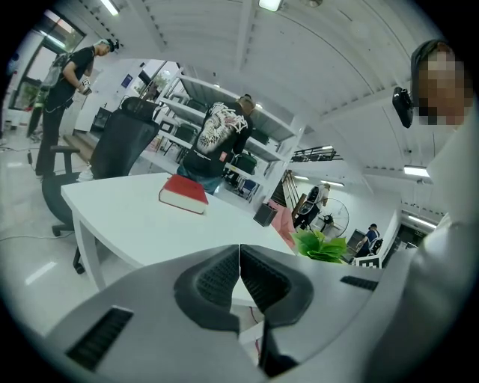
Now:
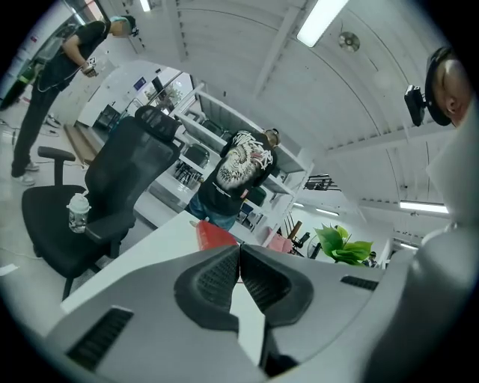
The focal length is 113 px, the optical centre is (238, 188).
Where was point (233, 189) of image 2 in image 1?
[212, 152]
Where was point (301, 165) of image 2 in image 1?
[290, 130]
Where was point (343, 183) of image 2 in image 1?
[344, 151]
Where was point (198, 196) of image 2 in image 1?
[183, 163]
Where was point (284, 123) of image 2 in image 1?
[273, 93]
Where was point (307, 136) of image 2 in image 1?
[299, 103]
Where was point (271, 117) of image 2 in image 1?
[260, 89]
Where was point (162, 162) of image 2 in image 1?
[145, 139]
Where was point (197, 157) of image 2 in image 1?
[187, 135]
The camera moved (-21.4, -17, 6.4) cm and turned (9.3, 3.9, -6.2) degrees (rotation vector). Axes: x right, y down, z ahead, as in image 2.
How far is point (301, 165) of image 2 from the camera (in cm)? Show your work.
In image 1: (290, 130)
Lens distortion: too large to triangulate
Depth ≈ 149.1 cm
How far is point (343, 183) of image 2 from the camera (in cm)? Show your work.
In image 1: (344, 151)
Lens distortion: too large to triangulate
Depth ≈ 230.4 cm
